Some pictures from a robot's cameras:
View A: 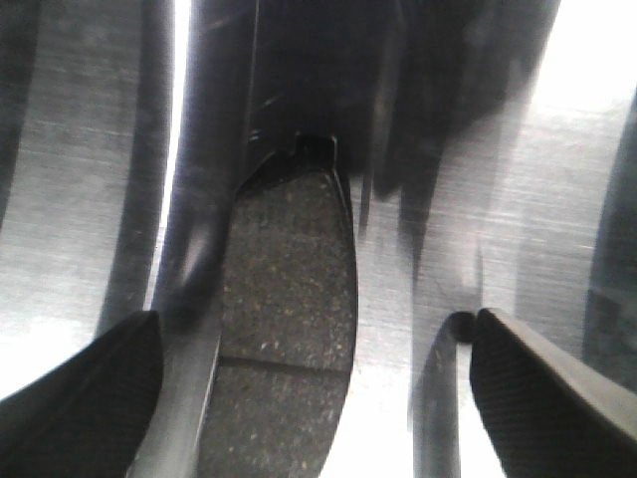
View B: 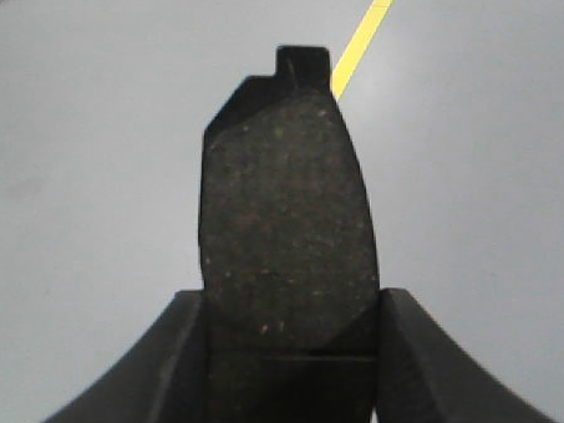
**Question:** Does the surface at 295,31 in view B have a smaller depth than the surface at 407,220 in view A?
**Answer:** Nope

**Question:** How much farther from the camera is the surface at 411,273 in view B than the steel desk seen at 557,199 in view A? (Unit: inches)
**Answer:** 43.0 inches

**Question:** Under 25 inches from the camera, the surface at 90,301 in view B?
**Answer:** Nope

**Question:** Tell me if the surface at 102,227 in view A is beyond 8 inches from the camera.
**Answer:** Nope

